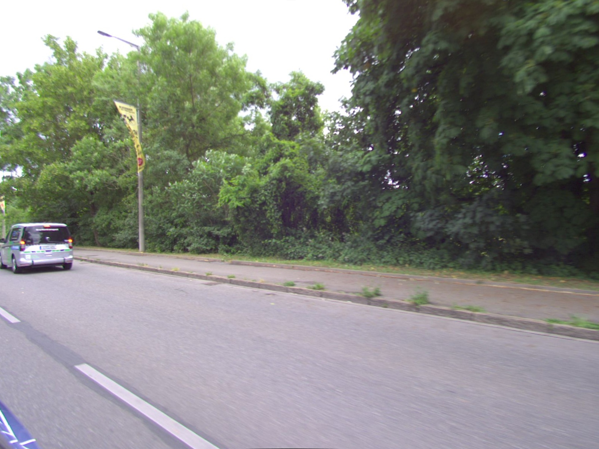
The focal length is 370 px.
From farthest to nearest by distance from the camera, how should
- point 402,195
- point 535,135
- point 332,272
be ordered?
1. point 402,195
2. point 332,272
3. point 535,135

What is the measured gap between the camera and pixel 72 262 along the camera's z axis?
1294 centimetres

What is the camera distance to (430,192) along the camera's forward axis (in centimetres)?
1142

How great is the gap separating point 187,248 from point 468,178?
1399 centimetres

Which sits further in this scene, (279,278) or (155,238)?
(155,238)

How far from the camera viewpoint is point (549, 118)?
292 inches

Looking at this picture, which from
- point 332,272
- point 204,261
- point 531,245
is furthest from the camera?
point 204,261

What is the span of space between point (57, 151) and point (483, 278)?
1294 inches

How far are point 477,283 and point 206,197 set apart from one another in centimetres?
1371

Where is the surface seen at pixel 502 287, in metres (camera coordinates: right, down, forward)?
(4.06, 1.23, 7.54)

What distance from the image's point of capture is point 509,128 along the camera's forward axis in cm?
782

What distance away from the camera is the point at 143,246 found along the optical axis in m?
20.0

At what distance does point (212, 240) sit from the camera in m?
17.0

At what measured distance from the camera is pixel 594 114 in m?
6.97

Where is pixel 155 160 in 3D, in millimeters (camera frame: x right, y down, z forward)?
(-8397, -3625, 21541)

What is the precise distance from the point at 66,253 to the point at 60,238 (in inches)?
20.2

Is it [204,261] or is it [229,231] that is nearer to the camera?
[204,261]

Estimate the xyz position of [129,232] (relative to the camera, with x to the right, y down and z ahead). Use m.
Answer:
(-10.48, 0.51, 22.85)

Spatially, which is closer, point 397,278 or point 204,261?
point 397,278

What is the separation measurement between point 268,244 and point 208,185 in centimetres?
512

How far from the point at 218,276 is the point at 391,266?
16.6 ft

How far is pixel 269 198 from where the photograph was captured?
47.1 ft

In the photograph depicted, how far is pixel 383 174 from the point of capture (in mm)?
13483
